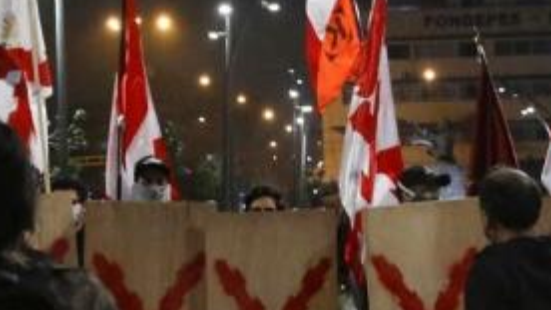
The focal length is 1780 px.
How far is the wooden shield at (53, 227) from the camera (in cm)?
940.6
